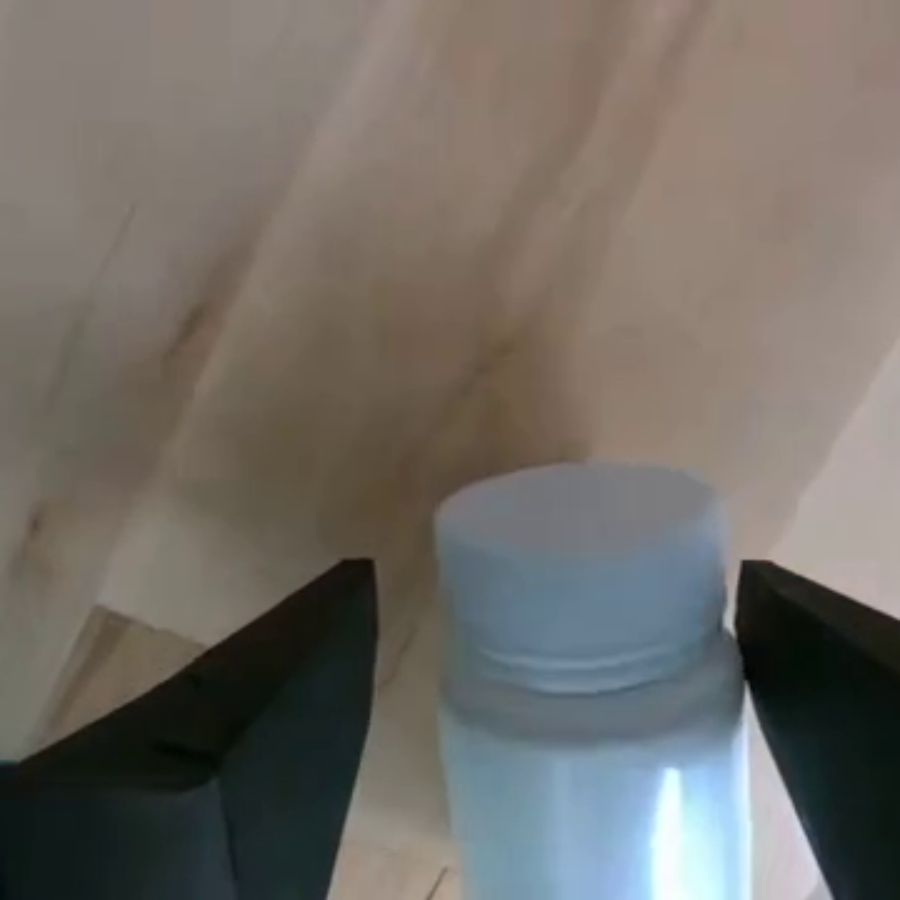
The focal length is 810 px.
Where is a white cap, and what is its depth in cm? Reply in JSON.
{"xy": [586, 541], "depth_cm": 9.0}
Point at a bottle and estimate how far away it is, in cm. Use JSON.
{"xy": [591, 703], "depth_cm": 9.0}
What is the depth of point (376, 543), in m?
0.112
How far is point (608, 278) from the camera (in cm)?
11.1
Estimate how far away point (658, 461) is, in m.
0.118
